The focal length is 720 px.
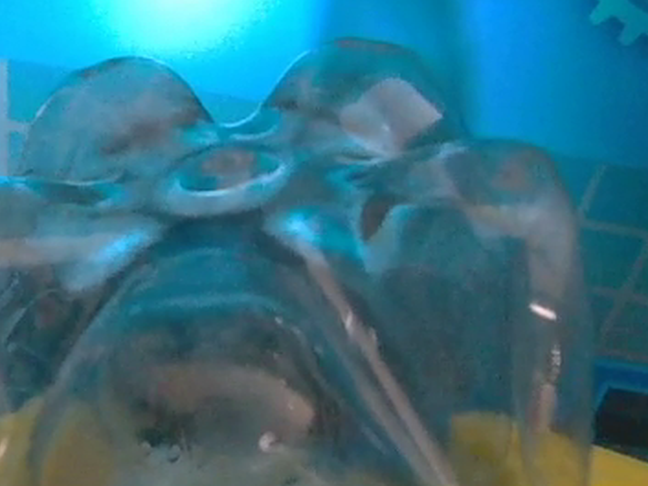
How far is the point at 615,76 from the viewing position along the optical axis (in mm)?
299

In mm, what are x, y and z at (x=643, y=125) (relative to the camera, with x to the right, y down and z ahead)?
(135, -50, 311)

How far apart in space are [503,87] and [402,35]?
4.9 cm

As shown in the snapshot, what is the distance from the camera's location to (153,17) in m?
0.28

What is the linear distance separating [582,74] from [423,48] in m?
0.07

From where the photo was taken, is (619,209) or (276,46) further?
(619,209)

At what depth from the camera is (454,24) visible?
0.28 m

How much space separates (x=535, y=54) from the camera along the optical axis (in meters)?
0.29

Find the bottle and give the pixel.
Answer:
(224, 356)

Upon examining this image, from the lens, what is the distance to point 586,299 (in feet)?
1.18

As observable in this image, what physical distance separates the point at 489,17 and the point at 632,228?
125mm

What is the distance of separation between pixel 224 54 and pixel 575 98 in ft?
0.48

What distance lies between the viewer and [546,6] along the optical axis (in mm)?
281

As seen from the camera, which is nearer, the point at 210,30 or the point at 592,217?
the point at 210,30

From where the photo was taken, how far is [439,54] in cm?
29.0

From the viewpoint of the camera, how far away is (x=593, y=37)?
0.949 feet

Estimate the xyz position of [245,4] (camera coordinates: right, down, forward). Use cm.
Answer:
(-3.1, -9.4, 27.5)

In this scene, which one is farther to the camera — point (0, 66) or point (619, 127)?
point (619, 127)
